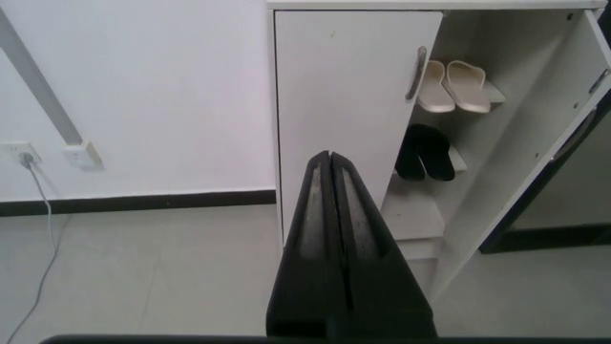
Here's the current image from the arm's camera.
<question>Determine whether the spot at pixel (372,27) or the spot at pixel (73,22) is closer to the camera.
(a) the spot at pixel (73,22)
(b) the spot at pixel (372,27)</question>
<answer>(b) the spot at pixel (372,27)</answer>
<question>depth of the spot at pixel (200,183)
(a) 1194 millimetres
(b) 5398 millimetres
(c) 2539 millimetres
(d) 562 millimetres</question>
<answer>(a) 1194 millimetres</answer>
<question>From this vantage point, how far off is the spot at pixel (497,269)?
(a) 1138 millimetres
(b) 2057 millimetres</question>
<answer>(a) 1138 millimetres</answer>
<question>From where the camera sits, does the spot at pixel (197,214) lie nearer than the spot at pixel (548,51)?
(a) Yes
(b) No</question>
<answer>(b) No</answer>
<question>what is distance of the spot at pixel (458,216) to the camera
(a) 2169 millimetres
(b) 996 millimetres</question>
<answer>(b) 996 millimetres</answer>
